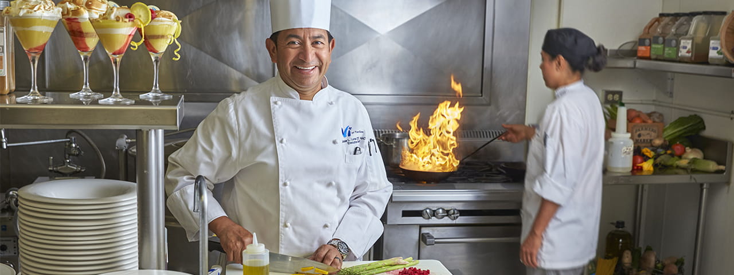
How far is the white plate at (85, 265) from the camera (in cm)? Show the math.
Opposite edges: (18, 264), (136, 268)
Actual size ~ 23.9 cm
Size in pixels = sqrt((136 - 18)**2 + (268 - 264)**2) = 118 px
Focal length ~ 670 px
Distance from the camera = focal length * actual size / size in pixels = 670 * 23.9 / 118 = 135.7 cm
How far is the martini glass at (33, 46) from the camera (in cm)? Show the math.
Opposite edges: (33, 15), (33, 103)
Actual size ~ 17.2 cm
Size in pixels = 103 - 15 = 88 px
Distance from the camera = focal length * actual size / size in pixels = 670 * 17.2 / 88 = 131.0 cm
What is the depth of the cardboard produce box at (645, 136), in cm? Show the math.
Opposite edges: (627, 130), (663, 129)
Actual size ~ 17.3 cm
Size in pixels = sqrt((663 - 627)**2 + (130 - 129)**2) = 36 px
Distance from the camera = focal length * actual size / size in pixels = 670 * 17.3 / 36 = 322.0 cm
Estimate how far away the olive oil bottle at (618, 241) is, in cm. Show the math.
Opposite edges: (618, 220), (618, 257)
Actual size ~ 19.9 cm
Size in pixels = 257 - 220 = 37 px
Distance from the camera = focal length * actual size / size in pixels = 670 * 19.9 / 37 = 360.4 cm
